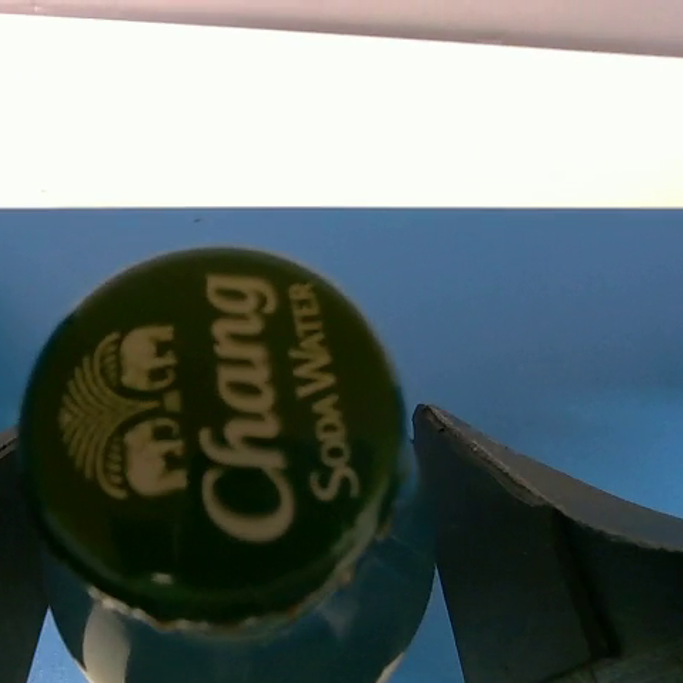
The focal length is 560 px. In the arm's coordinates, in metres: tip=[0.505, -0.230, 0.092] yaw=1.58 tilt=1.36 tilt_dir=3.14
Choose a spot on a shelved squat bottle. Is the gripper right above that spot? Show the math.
Shelved squat bottle: at (224, 483)
Where the gripper would land: (249, 470)
Offset right in the image ≈ -0.003 m
Offset up in the image ≈ -0.035 m
Image right, in the arm's axes = (cos(yaw), sin(yaw)) = (cos(1.58), sin(1.58)) = (-0.009, 1.000)
Image up, in the arm's axes = (-sin(yaw), cos(yaw)) = (-1.000, -0.009)
Move = offset right × image right + offset up × image up = -0.003 × (-0.009, 1.000) + (-0.035) × (-1.000, -0.009) = (0.035, -0.003) m
Goal = tip + move = (0.505, -0.230) + (0.035, -0.003) = (0.540, -0.233) m
Length of the move = √(0.035² + (-0.003)²) = 0.035 m
Lined up (within 0.02 m)? 0.035 ≥ 0.02, so no
